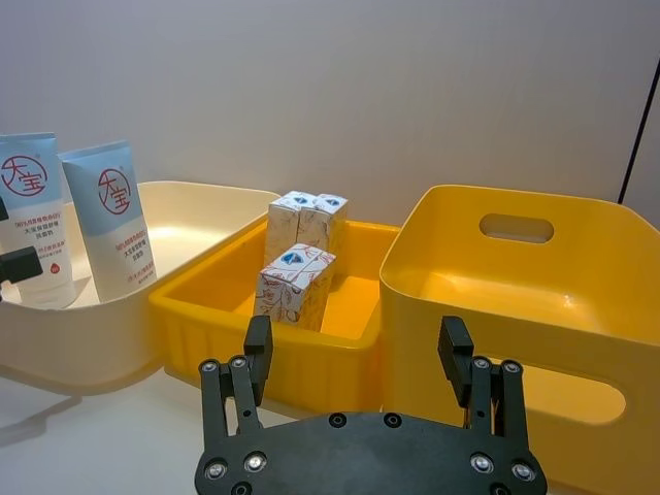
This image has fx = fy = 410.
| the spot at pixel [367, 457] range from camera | 11 centimetres. |
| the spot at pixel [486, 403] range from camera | 14 centimetres. |
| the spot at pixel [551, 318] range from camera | 43 centimetres. |
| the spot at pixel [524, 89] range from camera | 42 centimetres. |
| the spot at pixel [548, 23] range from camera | 39 centimetres. |
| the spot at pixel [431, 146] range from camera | 48 centimetres. |
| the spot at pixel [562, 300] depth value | 46 centimetres. |
